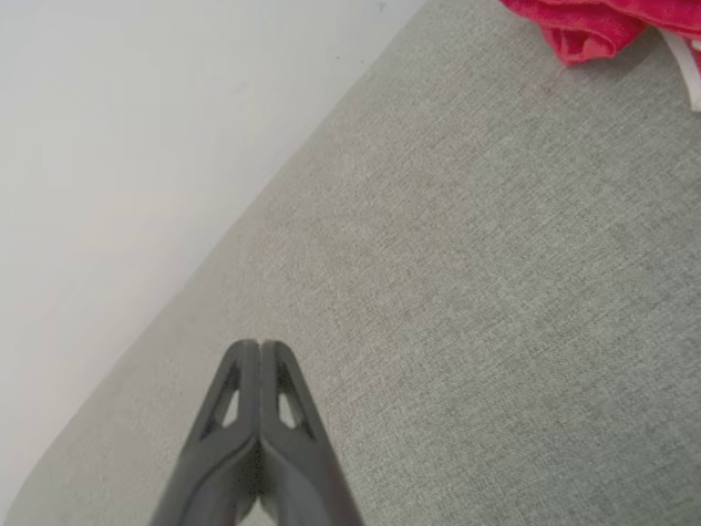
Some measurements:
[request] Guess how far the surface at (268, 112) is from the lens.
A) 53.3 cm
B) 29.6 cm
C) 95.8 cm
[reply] A
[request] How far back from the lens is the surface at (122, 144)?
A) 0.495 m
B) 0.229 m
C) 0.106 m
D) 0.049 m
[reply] A
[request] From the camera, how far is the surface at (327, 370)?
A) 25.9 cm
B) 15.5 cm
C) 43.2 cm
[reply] A
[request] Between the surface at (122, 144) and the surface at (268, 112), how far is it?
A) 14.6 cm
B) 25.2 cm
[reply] A
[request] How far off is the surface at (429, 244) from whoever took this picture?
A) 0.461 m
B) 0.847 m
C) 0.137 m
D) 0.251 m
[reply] D
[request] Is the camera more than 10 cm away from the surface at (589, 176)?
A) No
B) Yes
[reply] B
